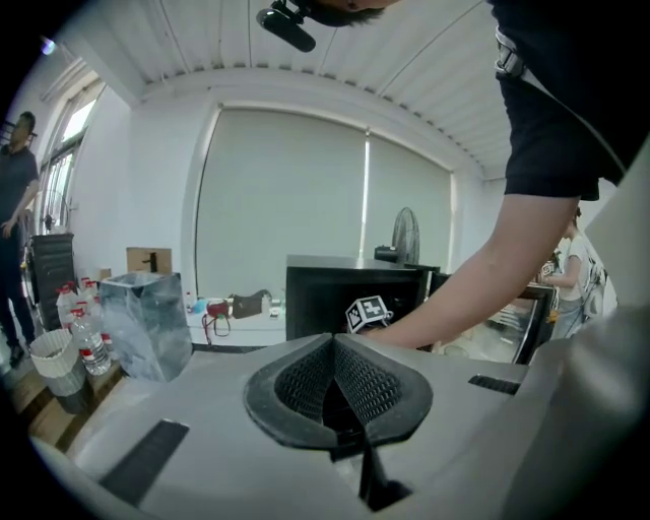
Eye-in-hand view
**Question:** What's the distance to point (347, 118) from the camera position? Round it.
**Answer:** ~1.4 meters

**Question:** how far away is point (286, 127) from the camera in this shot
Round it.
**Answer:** ~1.3 meters

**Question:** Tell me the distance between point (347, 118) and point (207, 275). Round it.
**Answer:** ~2.3 meters

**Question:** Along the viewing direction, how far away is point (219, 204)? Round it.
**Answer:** ~1.3 meters

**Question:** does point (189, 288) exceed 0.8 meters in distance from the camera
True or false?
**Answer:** True

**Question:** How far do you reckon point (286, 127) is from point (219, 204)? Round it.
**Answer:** ~1.1 meters

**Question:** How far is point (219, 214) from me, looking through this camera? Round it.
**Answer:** ~1.3 meters

